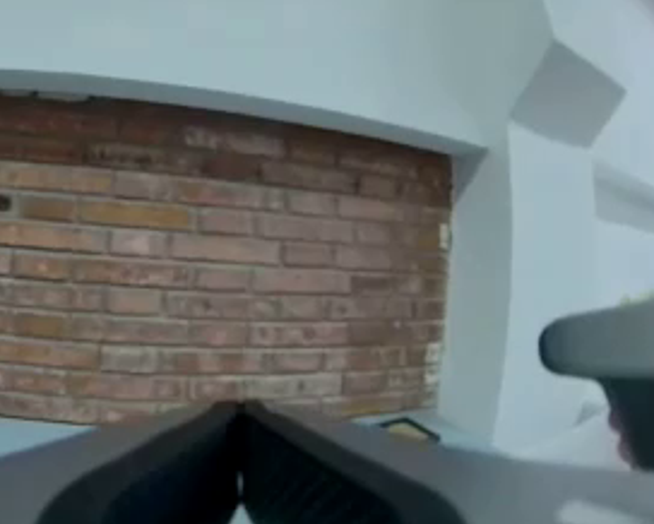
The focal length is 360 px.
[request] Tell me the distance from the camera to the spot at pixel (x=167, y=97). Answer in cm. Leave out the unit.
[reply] 58.0
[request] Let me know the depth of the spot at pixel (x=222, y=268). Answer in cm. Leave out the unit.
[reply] 72.2
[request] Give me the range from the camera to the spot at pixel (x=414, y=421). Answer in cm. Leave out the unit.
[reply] 87.5
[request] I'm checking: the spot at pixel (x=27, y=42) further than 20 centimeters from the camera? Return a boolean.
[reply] true
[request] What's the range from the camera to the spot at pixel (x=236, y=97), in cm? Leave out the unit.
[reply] 60.7
